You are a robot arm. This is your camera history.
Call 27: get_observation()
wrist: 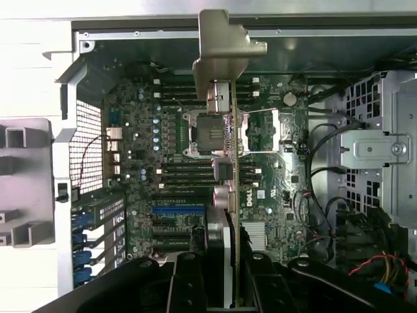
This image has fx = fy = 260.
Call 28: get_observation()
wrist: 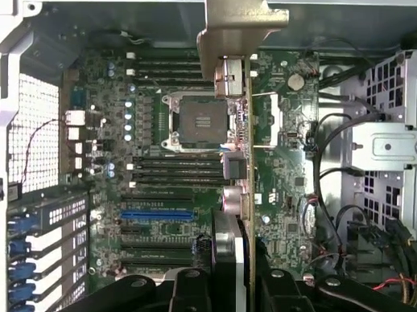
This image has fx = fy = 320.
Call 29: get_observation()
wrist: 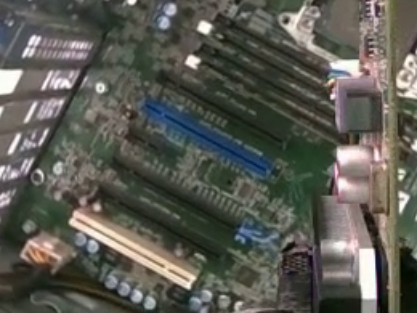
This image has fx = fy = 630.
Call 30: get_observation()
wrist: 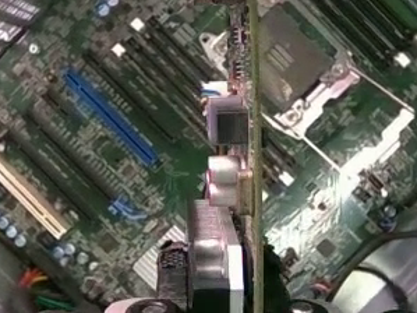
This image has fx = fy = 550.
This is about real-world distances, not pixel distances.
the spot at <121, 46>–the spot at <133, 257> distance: 0.15 m
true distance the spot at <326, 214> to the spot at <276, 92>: 0.09 m
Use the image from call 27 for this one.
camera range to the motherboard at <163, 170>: 0.39 m
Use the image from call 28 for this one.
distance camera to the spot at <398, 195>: 0.31 m
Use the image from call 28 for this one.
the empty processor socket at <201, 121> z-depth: 0.39 m
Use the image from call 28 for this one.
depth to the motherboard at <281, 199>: 0.39 m
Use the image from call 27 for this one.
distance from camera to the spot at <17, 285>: 0.42 m
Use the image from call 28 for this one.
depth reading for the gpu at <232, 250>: 0.12 m
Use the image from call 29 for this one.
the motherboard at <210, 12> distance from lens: 0.39 m
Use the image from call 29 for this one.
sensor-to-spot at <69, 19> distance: 0.37 m
